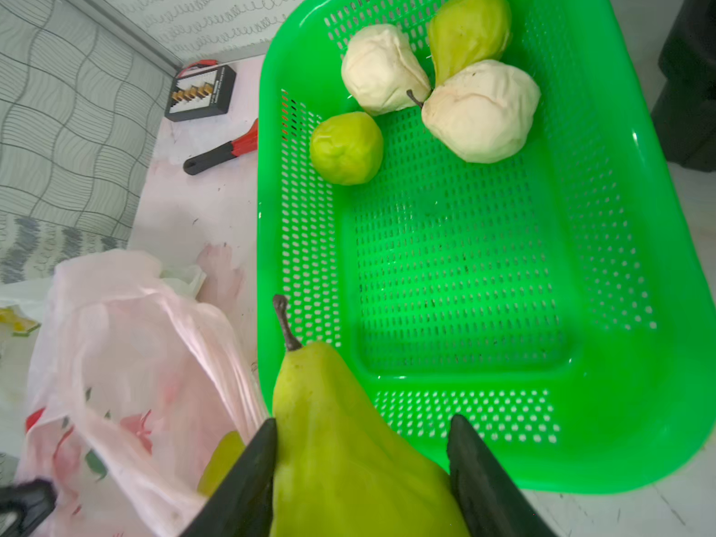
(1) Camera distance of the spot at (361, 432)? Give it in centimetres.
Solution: Close to 8 cm.
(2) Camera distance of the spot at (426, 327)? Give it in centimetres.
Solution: Close to 28 cm.
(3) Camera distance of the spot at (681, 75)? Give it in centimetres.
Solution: Close to 15 cm.
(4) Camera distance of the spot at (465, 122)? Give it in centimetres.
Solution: Close to 23 cm.
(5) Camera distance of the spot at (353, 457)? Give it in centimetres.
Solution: Close to 8 cm.
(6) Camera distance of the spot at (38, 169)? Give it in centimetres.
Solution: Close to 48 cm.
